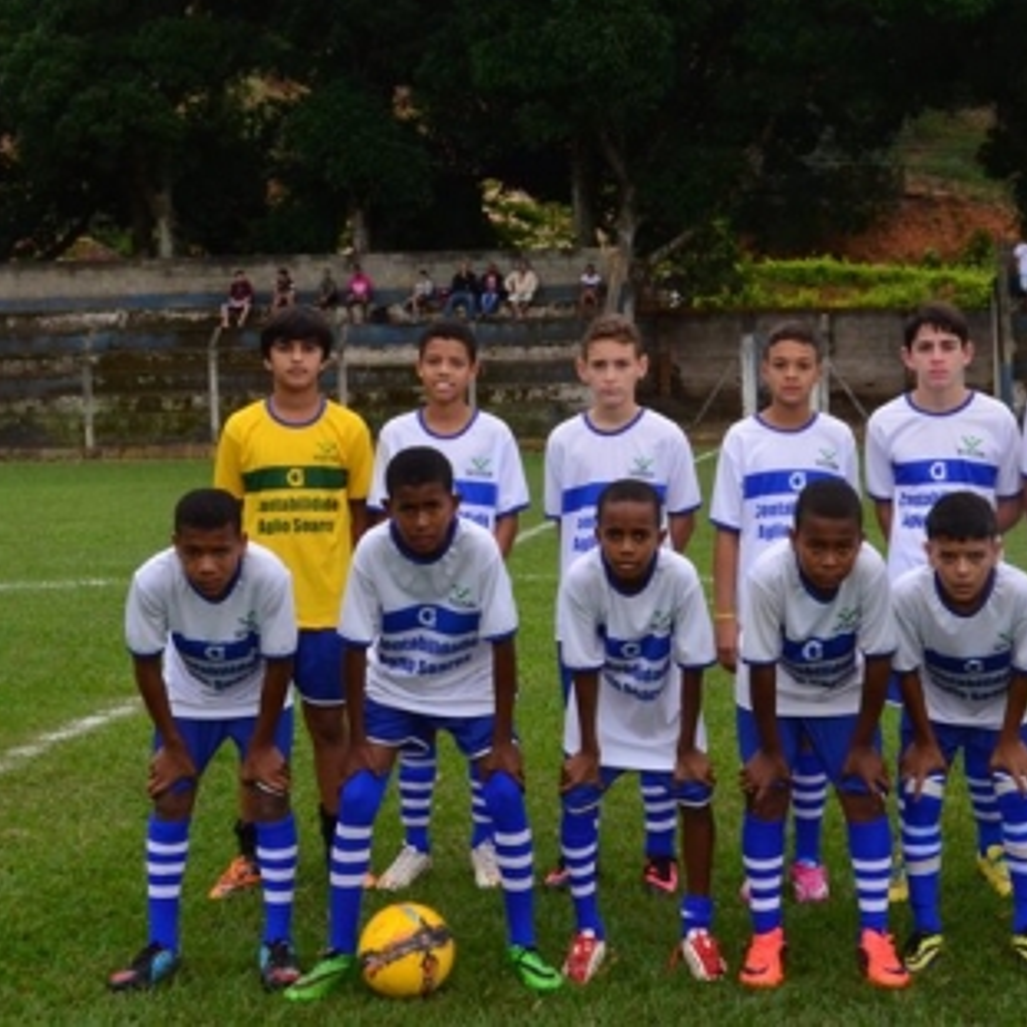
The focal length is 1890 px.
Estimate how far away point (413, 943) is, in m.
5.074
